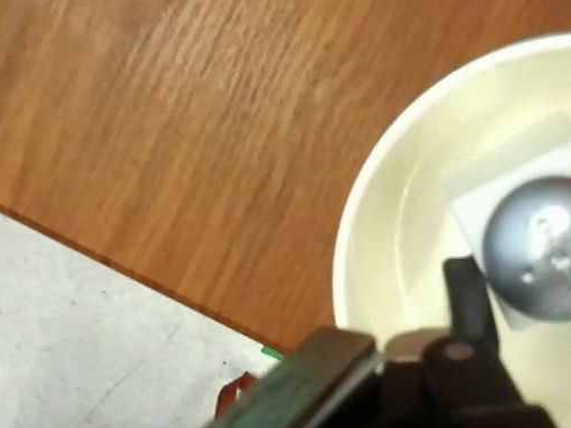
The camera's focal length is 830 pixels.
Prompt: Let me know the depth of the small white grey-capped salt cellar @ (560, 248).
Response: 0.151 m

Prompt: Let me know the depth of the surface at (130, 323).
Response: 1.077 m

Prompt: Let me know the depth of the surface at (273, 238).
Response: 0.273 m

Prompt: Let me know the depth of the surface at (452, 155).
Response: 0.213 m

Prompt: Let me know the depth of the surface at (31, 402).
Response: 1.130 m

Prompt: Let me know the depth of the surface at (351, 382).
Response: 0.115 m

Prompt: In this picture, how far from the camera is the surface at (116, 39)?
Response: 0.275 m

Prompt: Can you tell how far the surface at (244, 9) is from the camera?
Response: 0.263 m

